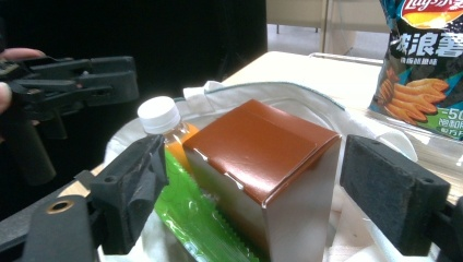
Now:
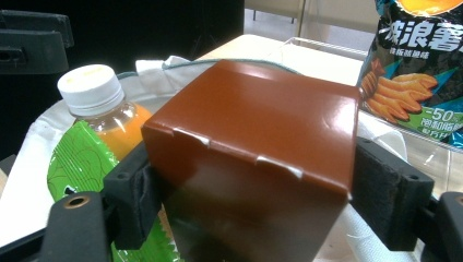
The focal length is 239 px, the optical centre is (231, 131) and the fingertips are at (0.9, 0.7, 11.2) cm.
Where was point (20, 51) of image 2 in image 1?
[111, 88]
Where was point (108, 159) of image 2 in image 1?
[179, 170]
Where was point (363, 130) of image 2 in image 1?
[367, 131]
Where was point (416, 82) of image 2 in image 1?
[428, 86]
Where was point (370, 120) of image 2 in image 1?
[373, 123]
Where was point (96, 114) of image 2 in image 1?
[162, 132]
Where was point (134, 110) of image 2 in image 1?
[187, 128]
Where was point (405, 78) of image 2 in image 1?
[418, 83]
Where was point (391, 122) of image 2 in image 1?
[411, 124]
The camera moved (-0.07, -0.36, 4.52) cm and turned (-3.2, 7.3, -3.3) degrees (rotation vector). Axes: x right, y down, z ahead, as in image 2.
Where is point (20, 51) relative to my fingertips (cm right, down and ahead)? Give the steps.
In image 1: (111, 88)
Lens distortion: small
Without the rotation = (111, 88) rotated by (3.2, -7.3, 3.3) degrees = (72, 62)
Parallax in x = 72 - 20 = 52 px
Pixels from centre = 72 - 231 = -159 px
Depth = (focal length × move right - pixels from centre × move ahead) / parallax = (239 × (-0.07) - (-159) × 4.52) / 52 = (-16.73 - (-718.68)) / 52 = 701.95 / 52 = 13.5 cm
Right of the camera ≈ -12.1 cm
Down from the camera ≈ -4.6 cm
Offset = (right, down, depth) - fingertips = (-12.1, -4.6, 13.5) - (0.9, 0.7, 11.2) = (-13.0, -5.3, 2.3) cm
Between the fingers? no
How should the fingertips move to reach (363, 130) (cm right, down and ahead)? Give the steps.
In image 1: (367, 131)
Lens distortion: small
Without the rotation = (367, 131) rotated by (3.2, -7.3, 3.3) degrees = (329, 125)
Parallax in x = 329 - 363 = -34 px
Pixels from centre = 329 - 231 = 98 px
Depth = (focal length × move right - pixels from centre × move ahead) / parallax = (239 × (-0.07) - 98 × 4.52) / (-34) = (-16.73 - 442.96) / (-34) = -459.69 / (-34) = 13.5 cm
Right of the camera = (x - centre x) × depth / focal length = (363 - 231) × 13.5 / 239 = 7.5 cm
Down from the camera = (y - centre y) × depth / focal length = (130 - 131) × 13.5 / 239 = -0.1 cm
Offset = (right, down, depth) - fingertips = (7.5, -0.1, 13.5) - (0.9, 0.7, 11.2) = (6.6, -0.8, 2.3) cm
Between the fingers? no
